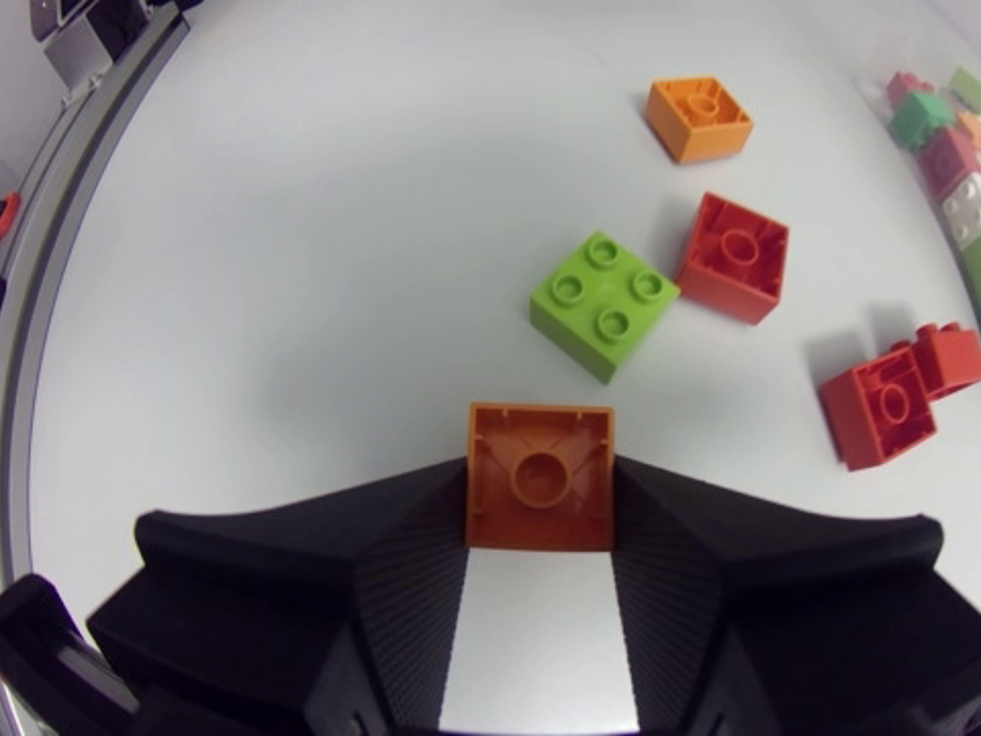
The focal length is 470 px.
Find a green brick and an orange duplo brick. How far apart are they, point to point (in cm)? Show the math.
Green brick: pixel (597, 305), depth ≈ 12.9 cm
Orange duplo brick: pixel (538, 503), depth ≈ 9.0 cm
Difference across the image ≈ 4.6 cm
Depth difference = 12.9 − 9.0 = 3.9 cm
Distance = √(difference across the image² + depth difference²) = √(4.6² + 3.9²) = 6.0 cm
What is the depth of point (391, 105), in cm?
18.5
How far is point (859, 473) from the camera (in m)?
0.13
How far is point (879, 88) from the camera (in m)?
0.21
